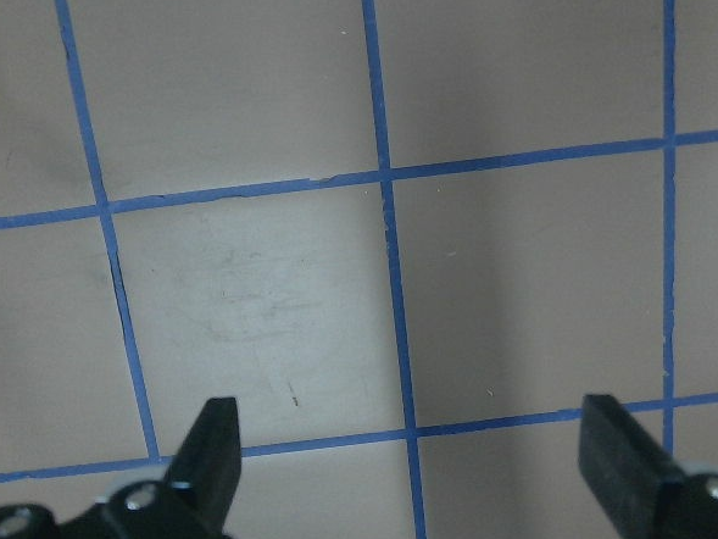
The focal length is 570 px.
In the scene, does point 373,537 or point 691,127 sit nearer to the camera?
point 691,127

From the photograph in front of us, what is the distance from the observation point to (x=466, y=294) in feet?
1.607

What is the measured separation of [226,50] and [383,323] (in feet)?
0.849

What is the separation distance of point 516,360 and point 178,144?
1.121ft

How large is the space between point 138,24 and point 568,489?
0.543 meters

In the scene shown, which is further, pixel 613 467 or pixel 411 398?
pixel 411 398

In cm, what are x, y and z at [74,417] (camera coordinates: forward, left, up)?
(49.8, 25.0, -13.0)

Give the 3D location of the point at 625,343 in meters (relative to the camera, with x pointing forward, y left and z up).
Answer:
(0.499, -0.236, -0.065)

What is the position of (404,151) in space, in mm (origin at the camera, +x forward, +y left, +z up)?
(469, -37, 98)

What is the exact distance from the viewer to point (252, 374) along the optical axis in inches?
19.50

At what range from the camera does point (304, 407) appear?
0.500 meters

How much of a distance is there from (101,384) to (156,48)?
287 mm

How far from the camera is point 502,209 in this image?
48.1cm

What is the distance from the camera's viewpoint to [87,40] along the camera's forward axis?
0.449m

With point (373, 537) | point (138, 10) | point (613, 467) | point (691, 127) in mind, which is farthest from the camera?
point (373, 537)

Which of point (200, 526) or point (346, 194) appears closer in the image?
point (200, 526)

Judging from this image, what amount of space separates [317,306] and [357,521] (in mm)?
204

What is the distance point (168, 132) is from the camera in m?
0.463

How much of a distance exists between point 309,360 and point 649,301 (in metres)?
0.303

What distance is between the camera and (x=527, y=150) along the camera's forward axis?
47.5cm

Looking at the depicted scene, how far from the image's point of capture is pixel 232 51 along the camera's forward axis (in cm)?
45.3

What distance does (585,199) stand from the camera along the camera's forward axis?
482 millimetres

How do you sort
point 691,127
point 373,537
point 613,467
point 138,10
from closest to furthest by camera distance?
point 613,467
point 138,10
point 691,127
point 373,537
